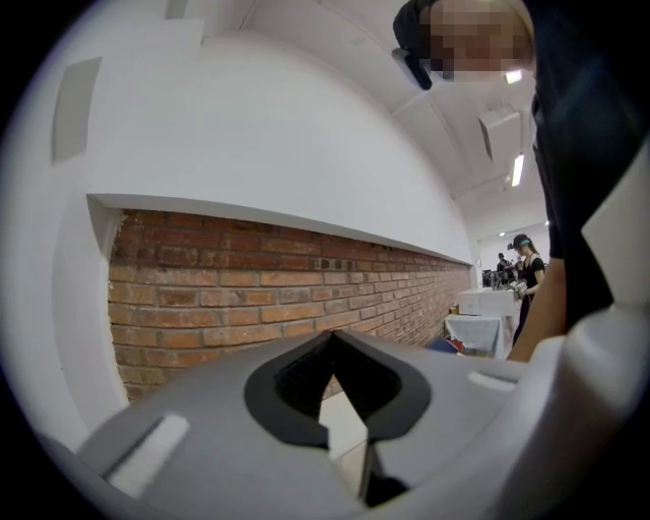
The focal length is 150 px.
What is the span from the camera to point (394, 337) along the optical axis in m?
0.804

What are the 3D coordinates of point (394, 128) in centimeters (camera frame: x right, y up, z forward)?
(68.8, 132.5, 120.1)

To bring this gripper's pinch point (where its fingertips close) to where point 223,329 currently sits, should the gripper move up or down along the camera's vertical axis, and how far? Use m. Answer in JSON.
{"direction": "down", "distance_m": 0.155}

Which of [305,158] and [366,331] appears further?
[366,331]

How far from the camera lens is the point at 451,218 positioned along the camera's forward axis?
186.5cm

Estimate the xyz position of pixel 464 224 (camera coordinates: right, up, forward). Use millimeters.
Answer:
(3409, 835, 2990)

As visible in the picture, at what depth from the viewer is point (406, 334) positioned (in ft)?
2.903

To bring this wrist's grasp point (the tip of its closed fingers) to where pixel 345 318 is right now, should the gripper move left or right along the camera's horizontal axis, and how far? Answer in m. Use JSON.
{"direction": "right", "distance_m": 0.074}

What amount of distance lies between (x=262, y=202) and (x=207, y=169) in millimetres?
165

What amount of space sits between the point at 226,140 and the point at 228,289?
0.431 meters

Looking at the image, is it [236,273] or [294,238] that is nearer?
[236,273]

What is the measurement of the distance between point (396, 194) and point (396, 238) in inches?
11.68

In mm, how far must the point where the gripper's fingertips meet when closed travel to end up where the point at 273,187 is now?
400

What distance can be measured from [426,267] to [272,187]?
1.365 meters

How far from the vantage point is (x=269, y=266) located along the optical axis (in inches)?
19.41

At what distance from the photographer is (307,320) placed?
1.746 ft

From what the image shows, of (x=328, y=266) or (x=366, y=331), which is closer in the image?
(x=328, y=266)

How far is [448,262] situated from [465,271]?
1669 mm

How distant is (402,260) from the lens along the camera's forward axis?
986mm

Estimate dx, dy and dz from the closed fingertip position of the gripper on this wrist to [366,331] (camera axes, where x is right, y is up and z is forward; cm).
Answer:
(18.1, -29.7, 57.2)

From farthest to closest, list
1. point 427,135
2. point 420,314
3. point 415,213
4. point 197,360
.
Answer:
point 427,135 → point 420,314 → point 415,213 → point 197,360

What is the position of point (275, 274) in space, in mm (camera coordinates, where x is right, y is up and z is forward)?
(-172, -54, 500)

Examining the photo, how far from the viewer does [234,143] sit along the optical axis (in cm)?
32.8

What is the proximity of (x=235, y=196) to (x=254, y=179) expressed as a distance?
0.245 feet

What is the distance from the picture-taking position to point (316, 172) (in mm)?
481

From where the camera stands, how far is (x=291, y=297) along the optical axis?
518 mm

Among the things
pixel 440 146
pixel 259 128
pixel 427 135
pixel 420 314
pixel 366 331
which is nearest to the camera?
pixel 259 128
